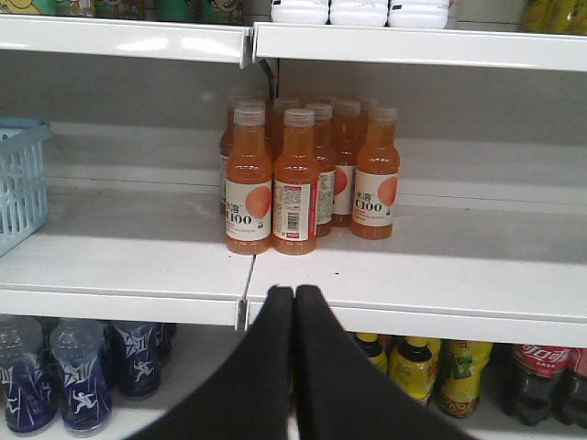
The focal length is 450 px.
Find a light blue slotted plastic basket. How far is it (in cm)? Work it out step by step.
Pixel: (23, 192)
Opposite edges: (26, 118), (26, 237)
Apparent size = 237 - 118 = 119 px
Physical size ≈ 17.3 cm
Depth = focal length * physical size / apparent size = 450 * 17.3 / 119 = 65.4 cm
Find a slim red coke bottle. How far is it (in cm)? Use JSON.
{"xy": [537, 366], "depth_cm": 70.5}
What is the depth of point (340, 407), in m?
0.07
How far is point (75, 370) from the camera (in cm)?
65.6
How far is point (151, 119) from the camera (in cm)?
81.2
